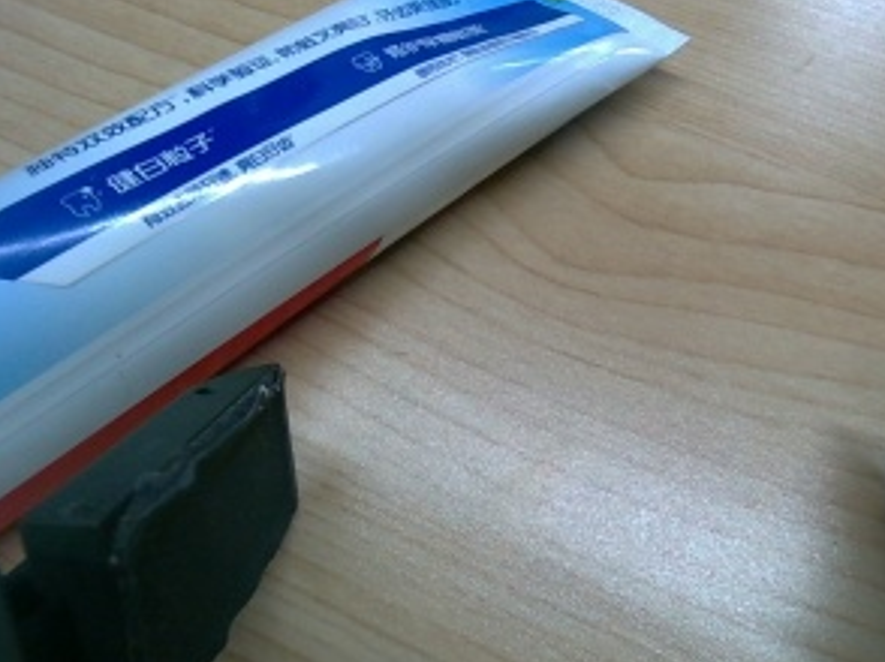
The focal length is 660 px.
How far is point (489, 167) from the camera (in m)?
0.12
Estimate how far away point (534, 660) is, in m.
0.09
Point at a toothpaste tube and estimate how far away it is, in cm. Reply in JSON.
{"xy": [245, 160], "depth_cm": 9.5}
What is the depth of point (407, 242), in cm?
12.2
